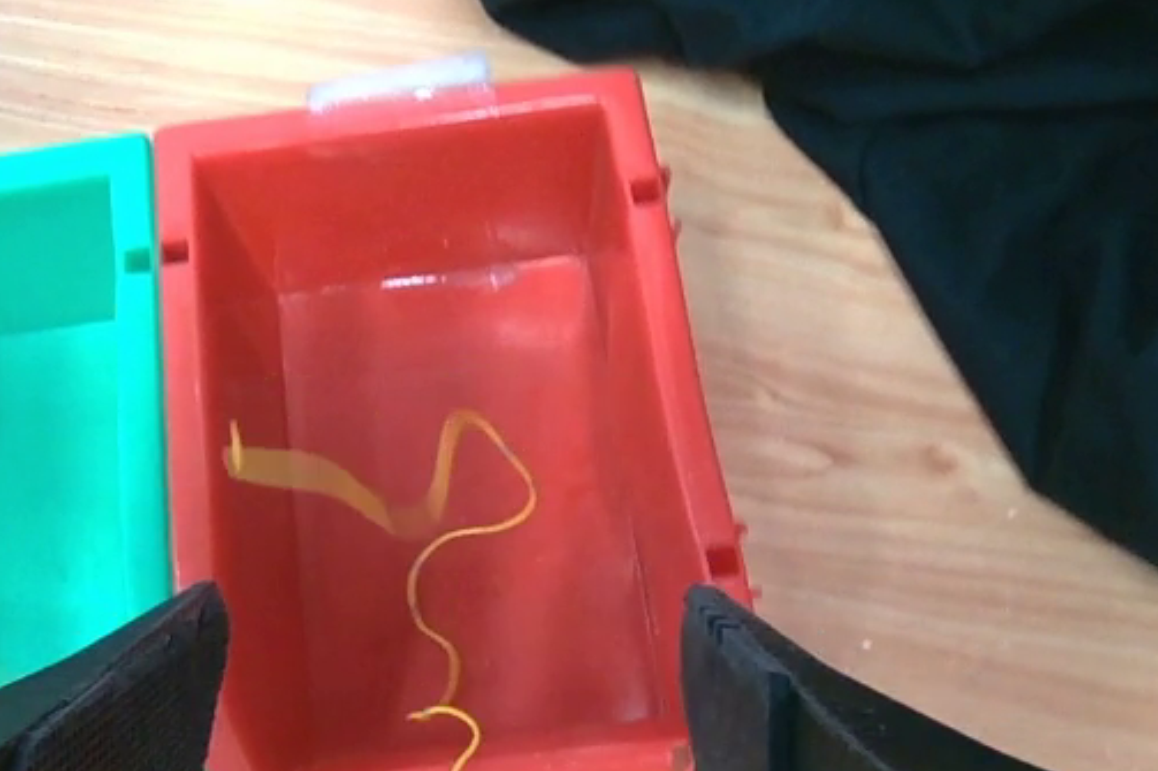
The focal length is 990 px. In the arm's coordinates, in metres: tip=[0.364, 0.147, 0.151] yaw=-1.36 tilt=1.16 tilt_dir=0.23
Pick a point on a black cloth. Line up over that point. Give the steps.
Black cloth: at (1145, 125)
Where the gripper would land: (496, 689)
Gap right in the image: about 0.198 m
Gap up in the image: about 0.164 m
Image right, in the arm's axes = (cos(yaw), sin(yaw)) = (cos(-1.36), sin(-1.36)) = (0.209, -0.978)
Image up, in the arm's axes = (-sin(yaw), cos(yaw)) = (0.978, 0.209)
Move = gap right * image right + gap up * image up = 0.198 * (0.209, -0.978) + 0.164 * (0.978, 0.209) = (0.202, -0.159) m
Target = tip + move = (0.364, 0.147) + (0.202, -0.159) = (0.566, -0.012) m
Distance to move = sqrt(0.202^2 + (-0.159)^2) = 0.257 m
Lined up to begin with (within 0.02 m)? 0.257 >= 0.02, so no
